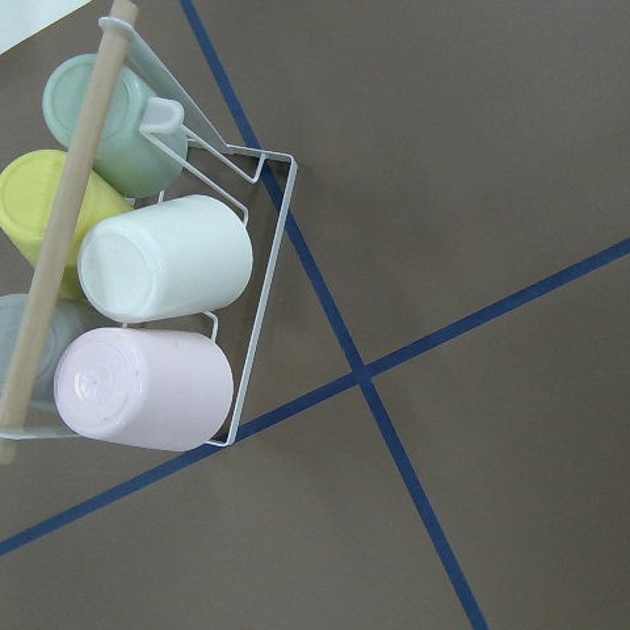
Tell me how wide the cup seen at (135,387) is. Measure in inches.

2.5 in.

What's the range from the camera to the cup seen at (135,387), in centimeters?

30.7 cm.

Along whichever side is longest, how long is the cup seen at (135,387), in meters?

0.100 m.

